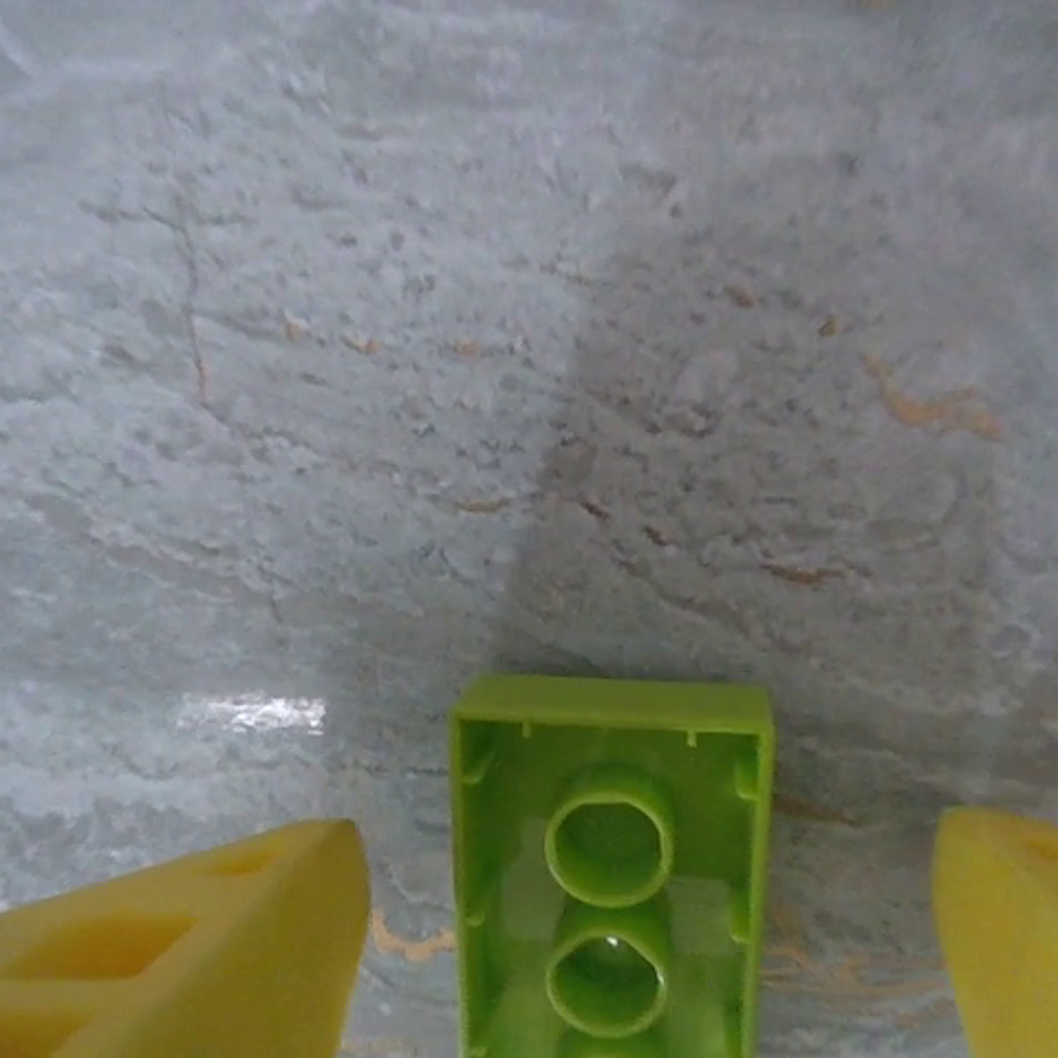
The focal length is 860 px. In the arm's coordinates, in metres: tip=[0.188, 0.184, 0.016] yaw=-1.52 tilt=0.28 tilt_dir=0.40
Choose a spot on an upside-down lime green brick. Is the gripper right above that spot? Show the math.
Upside-down lime green brick: pixel (613, 869)
Going straight down, the gripper lands at: (649, 855)
Error right in the image ≈ -0.003 m
Error up in the image ≈ 0.000 m
Image right, in the arm's axes = (cos(yaw), sin(yaw)) = (cos(-1.52), sin(-1.52)) = (0.051, -0.999)
Image up, in the arm's axes = (-sin(yaw), cos(yaw)) = (0.999, 0.051)
Move = error right × image right + error up × image up = -0.003 × (0.051, -0.999) + 0.000 × (0.999, 0.051) = (0.000, 0.003) m
Goal = tip + move = (0.188, 0.184) + (0.000, 0.003) = (0.188, 0.187) m
Distance to move = √(0.000² + 0.003²) = 0.003 m
Lined up (within 0.02 m)? 0.003 < 0.02, so yes
